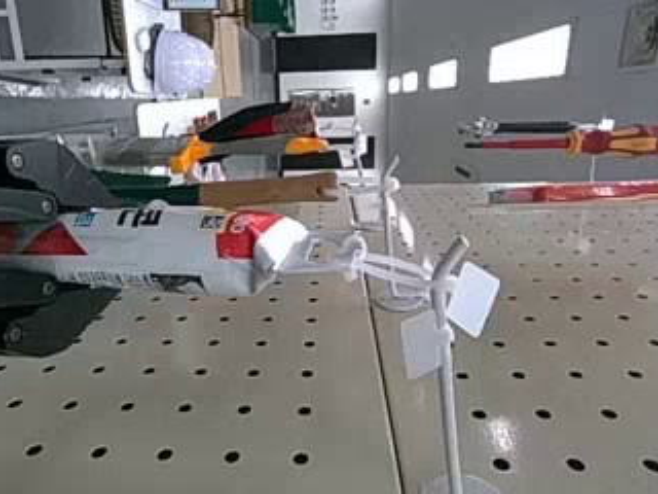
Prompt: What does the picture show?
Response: A sideways view of a dark gripper around a white and red packaged item hanging by a loop from a pegboard hook, with hand tools hanging nearby.

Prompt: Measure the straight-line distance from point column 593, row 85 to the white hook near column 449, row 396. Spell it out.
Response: two thousand five hundred twenty-eight millimetres

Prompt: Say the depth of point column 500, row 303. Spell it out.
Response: three hundred eleven millimetres

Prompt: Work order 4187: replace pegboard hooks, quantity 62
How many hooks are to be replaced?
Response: 62 hooks

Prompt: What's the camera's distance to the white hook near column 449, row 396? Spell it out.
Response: one hundred forty-eight millimetres

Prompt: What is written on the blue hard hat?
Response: The hard hat in view is white, not blue, and no writing can be read on it.

